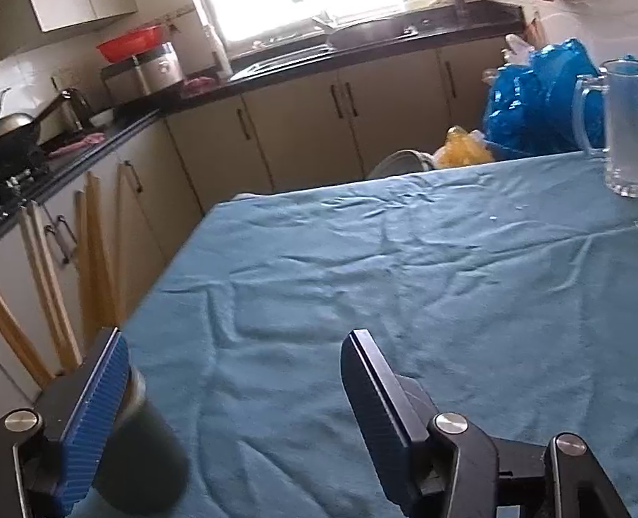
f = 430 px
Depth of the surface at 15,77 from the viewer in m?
About 1.40 m.
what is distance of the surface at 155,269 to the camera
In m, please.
About 1.50 m.
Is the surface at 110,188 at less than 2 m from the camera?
Yes.
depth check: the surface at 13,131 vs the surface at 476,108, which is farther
The surface at 476,108.
